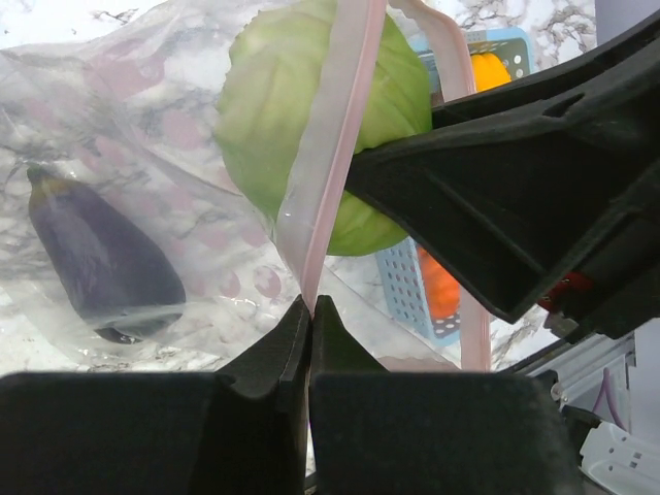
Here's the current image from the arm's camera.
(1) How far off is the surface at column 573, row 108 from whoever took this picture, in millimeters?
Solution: around 90mm
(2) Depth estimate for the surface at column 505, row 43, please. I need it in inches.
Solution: around 17.1in
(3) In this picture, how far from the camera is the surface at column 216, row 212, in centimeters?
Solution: around 37.7cm
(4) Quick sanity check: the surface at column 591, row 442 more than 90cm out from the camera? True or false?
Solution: false
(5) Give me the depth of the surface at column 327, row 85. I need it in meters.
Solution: around 0.132m
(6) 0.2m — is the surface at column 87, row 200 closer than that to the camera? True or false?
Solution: false
